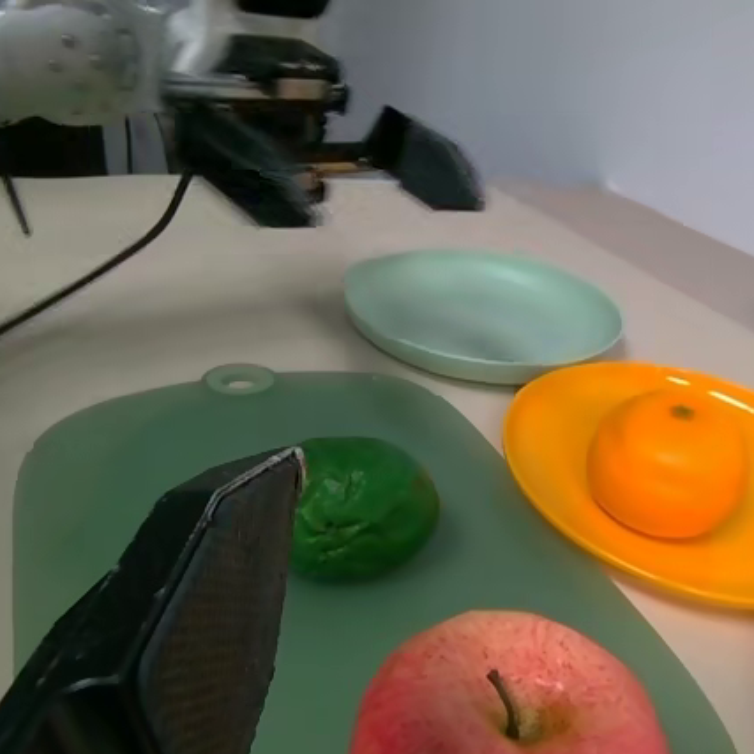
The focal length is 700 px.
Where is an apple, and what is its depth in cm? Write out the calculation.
Pixel: (507, 733)
Edge pixels: (355, 729), (661, 729)
Size in the image = 661 − 355 = 306 px
Physical size ≈ 7.2 cm
Depth = focal length × physical size / size in the image = 700 × 7.2 / 306 = 16.5 cm
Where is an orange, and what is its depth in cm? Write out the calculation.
Pixel: (668, 459)
Edge pixels: (588, 464), (747, 464)
Size in the image = 747 − 588 = 159 px
Physical size ≈ 7.3 cm
Depth = focal length × physical size / size in the image = 700 × 7.3 / 159 = 32.1 cm
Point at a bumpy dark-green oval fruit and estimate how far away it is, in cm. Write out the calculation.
Pixel: (366, 516)
Edge pixels: (364, 438), (364, 578)
Size in the image = 578 − 438 = 140 px
Physical size ≈ 5.4 cm
Depth = focal length × physical size / size in the image = 700 × 5.4 / 140 = 27.0 cm
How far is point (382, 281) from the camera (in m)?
0.529
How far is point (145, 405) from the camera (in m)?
0.351
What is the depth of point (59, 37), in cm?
27.6
